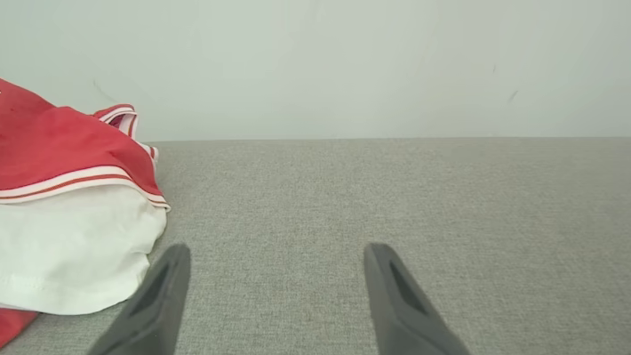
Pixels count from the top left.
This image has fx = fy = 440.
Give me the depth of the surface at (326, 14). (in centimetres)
58.8 centimetres.

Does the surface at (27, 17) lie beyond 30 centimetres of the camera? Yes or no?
Yes.

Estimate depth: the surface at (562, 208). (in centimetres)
32.1 centimetres.

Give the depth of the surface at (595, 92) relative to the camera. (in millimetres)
628 millimetres.

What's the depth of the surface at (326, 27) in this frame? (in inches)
23.4 inches.

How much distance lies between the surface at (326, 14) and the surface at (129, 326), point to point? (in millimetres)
566 millimetres.

